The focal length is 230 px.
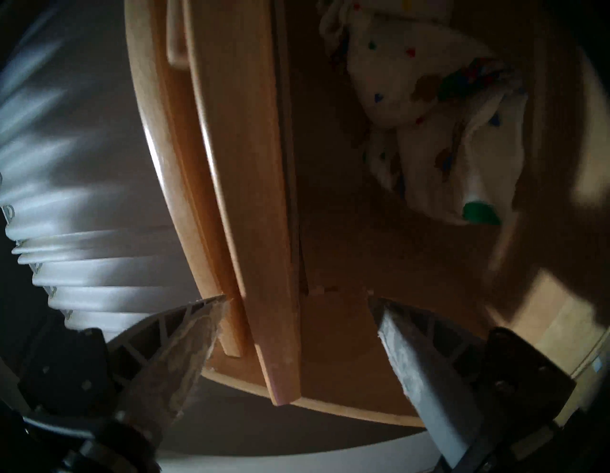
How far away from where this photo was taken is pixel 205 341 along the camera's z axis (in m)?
0.09

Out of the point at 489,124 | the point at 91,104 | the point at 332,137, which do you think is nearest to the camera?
the point at 489,124

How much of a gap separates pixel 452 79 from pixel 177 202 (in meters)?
0.19

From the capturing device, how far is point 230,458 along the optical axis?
1.08 meters

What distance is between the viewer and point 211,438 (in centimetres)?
143.3

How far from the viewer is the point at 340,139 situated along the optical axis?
1.133 feet

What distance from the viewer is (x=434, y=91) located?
15.7 cm

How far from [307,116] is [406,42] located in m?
0.18

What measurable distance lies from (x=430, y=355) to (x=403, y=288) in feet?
0.49

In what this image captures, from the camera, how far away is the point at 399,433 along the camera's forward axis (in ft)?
3.62

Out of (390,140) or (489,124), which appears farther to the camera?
(390,140)

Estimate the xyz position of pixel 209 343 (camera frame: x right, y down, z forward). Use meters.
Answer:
(-0.038, 0.045, 0.092)

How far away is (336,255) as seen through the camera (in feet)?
0.84

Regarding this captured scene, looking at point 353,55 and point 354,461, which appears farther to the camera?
point 354,461

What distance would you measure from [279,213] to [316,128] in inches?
12.14

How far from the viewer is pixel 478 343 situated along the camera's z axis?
0.06m

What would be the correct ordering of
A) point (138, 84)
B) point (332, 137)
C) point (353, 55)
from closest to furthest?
point (138, 84), point (353, 55), point (332, 137)

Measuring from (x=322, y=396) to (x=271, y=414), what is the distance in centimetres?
202.5

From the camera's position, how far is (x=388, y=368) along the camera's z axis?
0.479ft

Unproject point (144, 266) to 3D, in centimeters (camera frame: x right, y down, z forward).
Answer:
(-81.3, 16.3, 112.4)

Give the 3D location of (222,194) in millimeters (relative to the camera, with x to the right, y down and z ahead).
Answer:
(-22, -11, 64)

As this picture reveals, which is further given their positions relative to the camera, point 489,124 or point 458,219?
point 458,219

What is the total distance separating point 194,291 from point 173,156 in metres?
1.30
